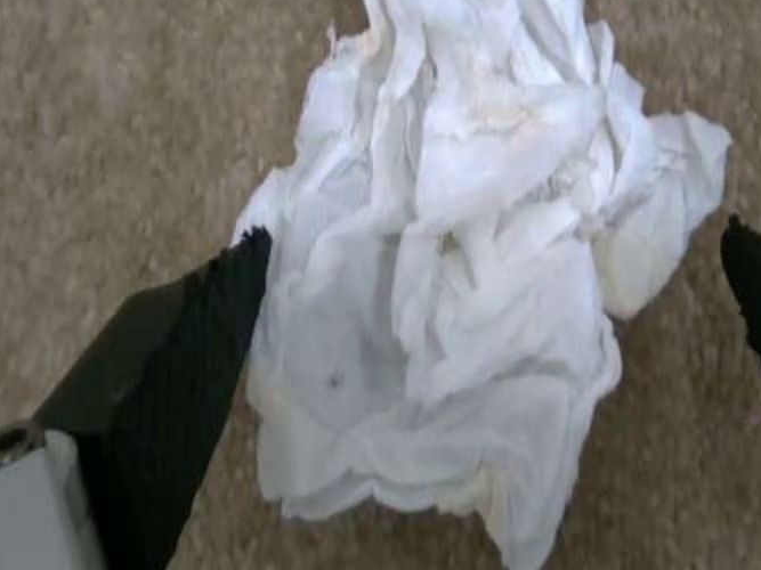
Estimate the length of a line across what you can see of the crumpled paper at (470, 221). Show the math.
Real span ≈ 9.3 cm
Opposite edges: (252, 194), (685, 248)
Span in the image = √((685 − 252)² + (248 − 194)²) = 436 px
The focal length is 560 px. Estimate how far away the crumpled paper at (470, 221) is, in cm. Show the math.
Distance = focal length × real span ÷ span in the image = 560 × 9.3 ÷ 436 = 11.9 cm
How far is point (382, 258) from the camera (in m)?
0.11
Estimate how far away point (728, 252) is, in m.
0.12
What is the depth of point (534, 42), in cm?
12.1
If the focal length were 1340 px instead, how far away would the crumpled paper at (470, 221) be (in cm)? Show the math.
Distance = focal length × real span ÷ span in the image = 1340 × 9.3 ÷ 436 = 28.6 cm
